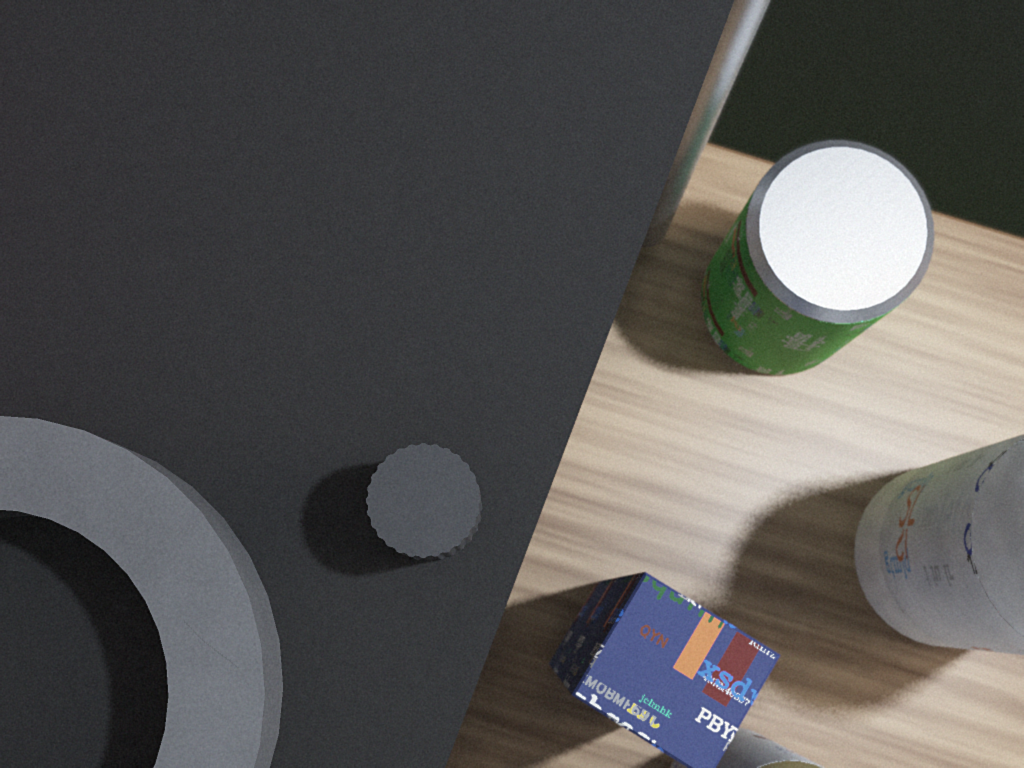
Looking at this photo, what's the depth of the box at (x=662, y=667)? [cm] Leave out the unit.

39.1

Looking at this photo, what's the depth of the cap at (x=424, y=502)? [cm] Leave out the unit.

28.9

Looking at this photo, what's the depth of the can at (x=817, y=256)? [cm] Leave out the unit.

48.9

Looking at this photo, what's the depth of the point at (x=863, y=452)? [cm] Leave out the unit.

60.2

Looking at this photo, what's the depth of the point at (x=119, y=643)? [cm] Leave out the unit.

30.8

Looking at this photo, what's the depth of the point at (x=986, y=465)? [cm] Leave out the unit.

45.9

